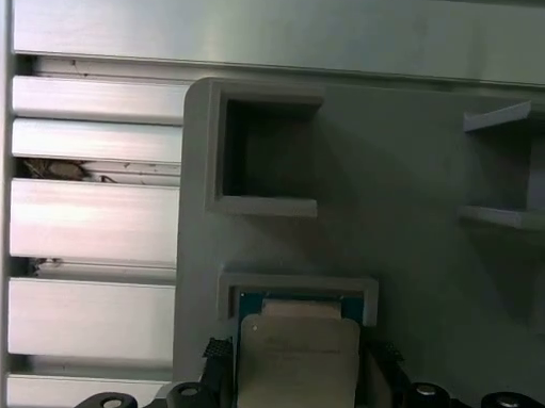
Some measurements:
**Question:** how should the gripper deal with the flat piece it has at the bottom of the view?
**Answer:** keep a gentle, even grip on its sides and move it slowly so it doesn't knock against the raised grey bracket.

**Question:** Where along the depth axis is point 36,108, counting from the camera, in cm?
**Answer:** 16.4

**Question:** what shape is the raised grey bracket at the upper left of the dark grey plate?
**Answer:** it's shaped like a squared-off letter c, with its open side facing right.

**Question:** If I'm looking through this camera, how far away is point 190,273, in cm?
**Answer:** 16.3

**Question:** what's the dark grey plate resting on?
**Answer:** it's on a silvery metal surface made of slats or rails with gaps between them.

**Question:** I'm wondering how far point 2,300 is from point 190,273. Use cm.
**Answer:** 7.8

**Question:** Please compute the straight-line distance between the grey fixture at 414,284 and point 324,172. Use cm.
**Answer:** 5.7

